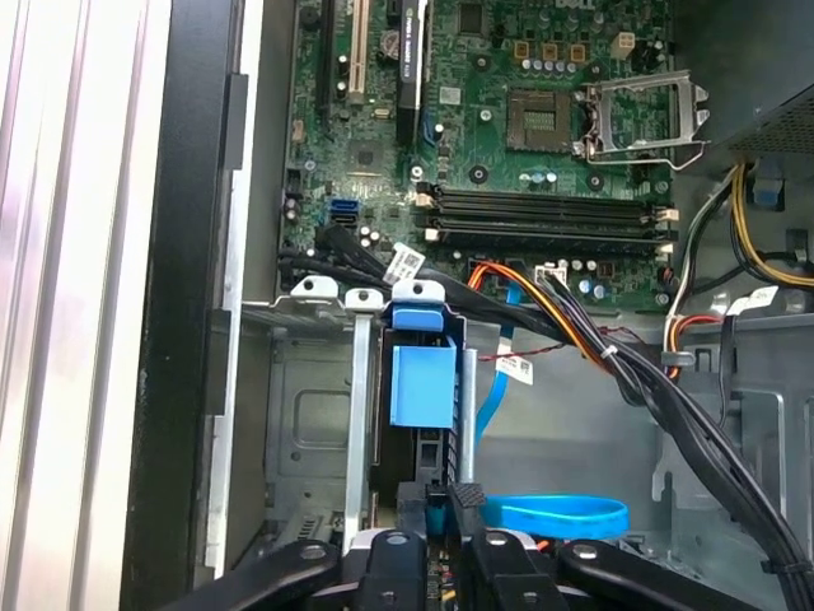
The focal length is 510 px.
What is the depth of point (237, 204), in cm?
16.0
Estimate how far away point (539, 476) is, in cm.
32.2
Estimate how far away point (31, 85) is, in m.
0.334
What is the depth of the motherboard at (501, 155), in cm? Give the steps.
Physical span: about 22.7 cm
Edges: (288, 155), (648, 155)
Span in pixels = 648 - 288 = 360 px
Distance from the camera = focal length * physical span / span in pixels = 510 * 22.7 / 360 = 32.2 cm
